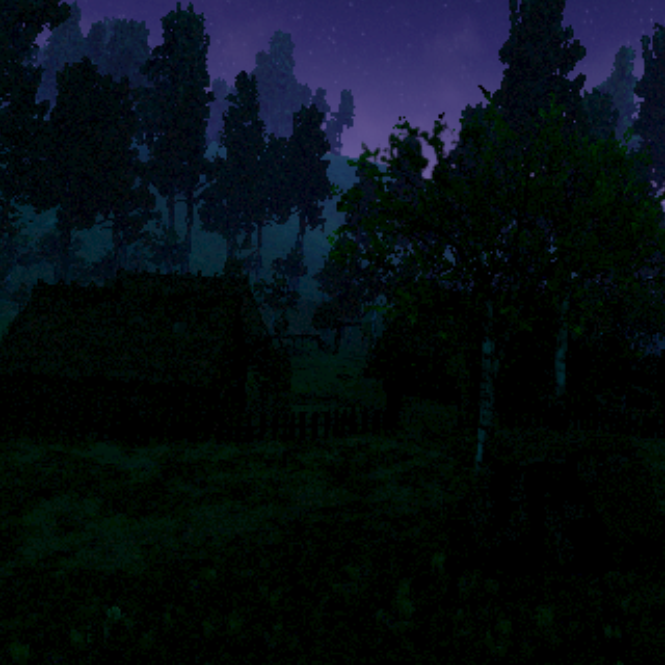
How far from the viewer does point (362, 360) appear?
70.7 meters

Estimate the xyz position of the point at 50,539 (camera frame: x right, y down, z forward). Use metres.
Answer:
(-7.28, 5.22, 18.98)

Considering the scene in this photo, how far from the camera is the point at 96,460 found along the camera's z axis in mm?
25987

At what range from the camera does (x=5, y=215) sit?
7554cm

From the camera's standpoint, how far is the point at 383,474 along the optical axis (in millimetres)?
24469

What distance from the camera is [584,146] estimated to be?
35.2 metres

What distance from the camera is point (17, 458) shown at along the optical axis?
2513 cm

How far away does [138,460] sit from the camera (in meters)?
26.4

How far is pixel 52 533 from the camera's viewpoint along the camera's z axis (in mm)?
19345

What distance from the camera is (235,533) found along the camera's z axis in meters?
18.7
